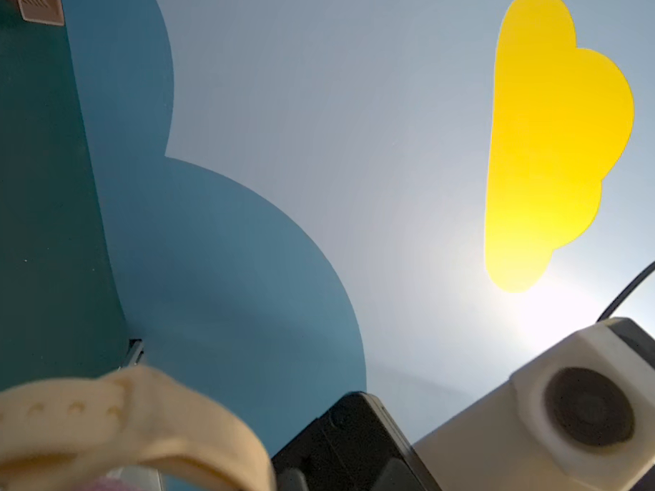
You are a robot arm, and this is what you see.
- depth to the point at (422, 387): 72.5 centimetres.
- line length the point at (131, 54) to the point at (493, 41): 42.6 centimetres.
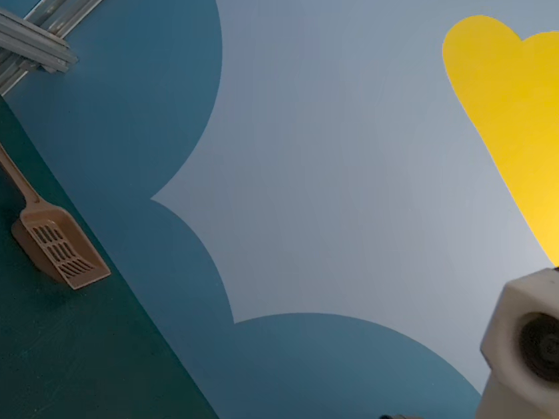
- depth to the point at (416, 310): 59.5 centimetres.
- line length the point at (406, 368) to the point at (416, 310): 7.9 centimetres.
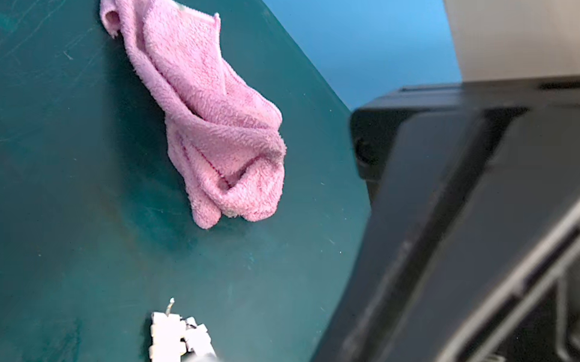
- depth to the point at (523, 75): 8.9 centimetres.
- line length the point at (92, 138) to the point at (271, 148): 10.3 centimetres.
